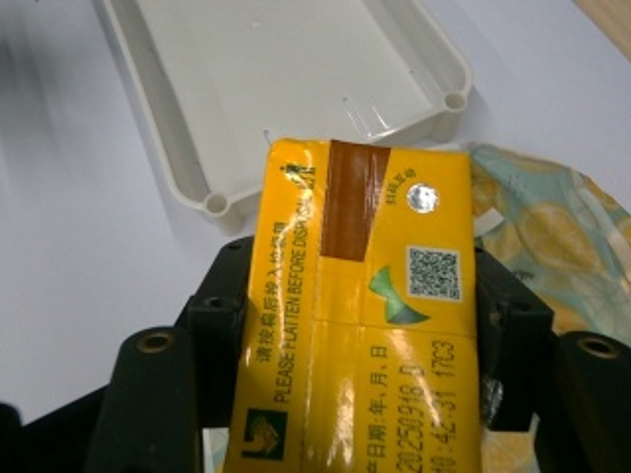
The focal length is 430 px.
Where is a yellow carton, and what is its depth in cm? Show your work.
Position in the image: (363, 326)
Edge pixels: (251, 305), (474, 305)
Span in pixels = 474 - 251 = 223 px
Actual span ≈ 4.0 cm
Distance from the camera = focal length × actual span / span in pixels = 430 × 4.0 / 223 = 7.7 cm
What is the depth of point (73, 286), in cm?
28.7
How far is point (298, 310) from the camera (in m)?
0.076
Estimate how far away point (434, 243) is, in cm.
8.0
